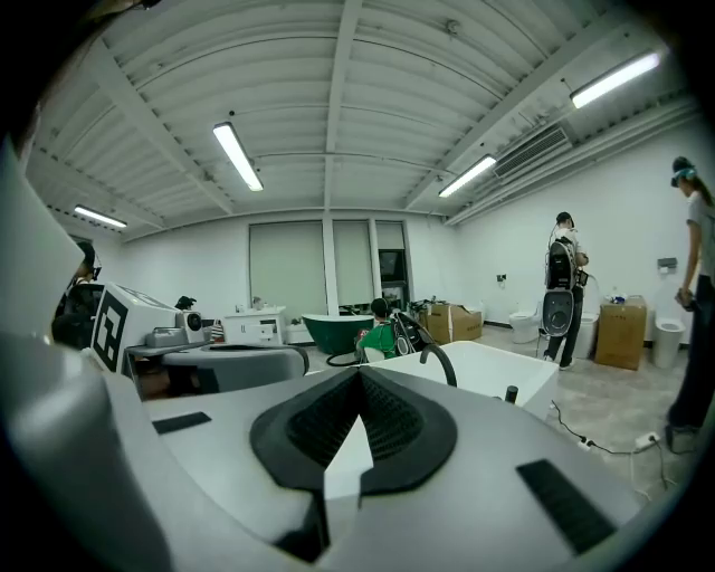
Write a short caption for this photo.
Wide-angle gripper view of people in a bathroom-fixture workspace
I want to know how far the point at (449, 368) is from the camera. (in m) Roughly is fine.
0.4
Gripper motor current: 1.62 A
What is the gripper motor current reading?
1.62 A
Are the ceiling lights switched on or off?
The ceiling lights are switched on.
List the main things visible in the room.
People, bathtubs, toilets, cardboard boxes, ceiling lights, cables, gripper
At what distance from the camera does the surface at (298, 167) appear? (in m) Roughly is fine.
2.2
